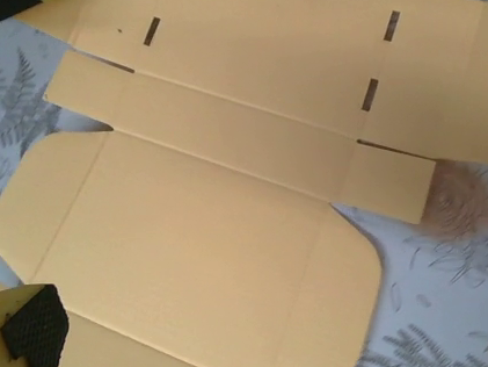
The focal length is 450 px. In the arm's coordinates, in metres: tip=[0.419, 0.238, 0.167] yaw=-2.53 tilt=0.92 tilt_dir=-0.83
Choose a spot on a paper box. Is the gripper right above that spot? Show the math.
Paper box: at (279, 81)
Where the gripper would land: (335, 337)
Error right in the picture ~ -0.021 m
Error up in the picture ~ 0.139 m
Picture right, in the arm's axes = (cos(yaw), sin(yaw)) = (cos(-2.53), sin(-2.53)) = (-0.819, -0.574)
Picture up, in the arm's axes = (-sin(yaw), cos(yaw)) = (0.574, -0.819)
Move = error right * picture right + error up * picture up = -0.021 * (-0.819, -0.574) + 0.139 * (0.574, -0.819) = (0.097, -0.102) m
Goal = tip + move = (0.419, 0.238) + (0.097, -0.102) = (0.516, 0.136) m
Distance to move = sqrt(0.097**2 + (-0.102)**2) = 0.141 m
Lined up (within 0.02 m)? 0.141 >= 0.02, so no
